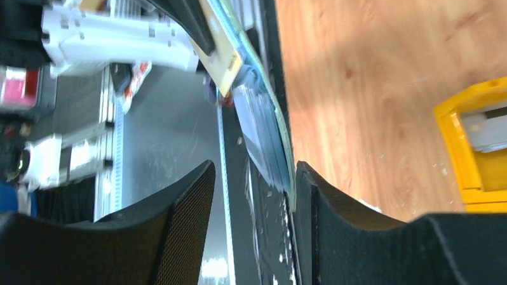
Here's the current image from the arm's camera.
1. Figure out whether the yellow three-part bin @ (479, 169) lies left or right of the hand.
Right
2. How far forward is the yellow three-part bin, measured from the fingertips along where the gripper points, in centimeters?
9.7 cm
